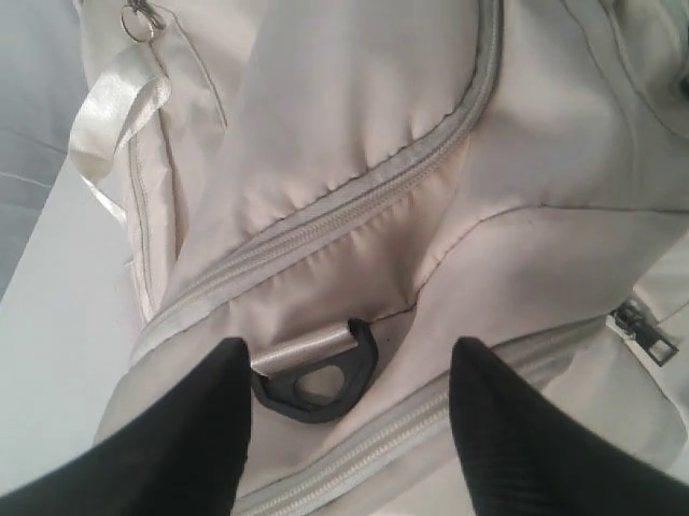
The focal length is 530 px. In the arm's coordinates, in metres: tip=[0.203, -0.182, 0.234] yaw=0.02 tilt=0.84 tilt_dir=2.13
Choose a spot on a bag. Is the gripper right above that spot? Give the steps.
Bag: pixel (356, 129)
Spot straight below the gripper: (429, 386)
Gap right in the picture ≈ -0.017 m
Gap up in the picture ≈ 0.087 m
Picture right, in the arm's axes = (cos(yaw), sin(yaw)) = (cos(0.02), sin(0.02)) = (1.000, 0.020)
Picture up, in the arm's axes = (-sin(yaw), cos(yaw)) = (-0.020, 1.000)
Move = gap right × picture right + gap up × picture up = -0.017 × (1.000, 0.020) + 0.087 × (-0.020, 1.000) = (-0.019, 0.087) m
New position = tip + move = (0.203, -0.182) + (-0.019, 0.087) = (0.184, -0.095) m
Distance to move = √((-0.019)² + 0.087²) = 0.089 m
Lined up (within 0.02 m)? 0.089 ≥ 0.02, so no
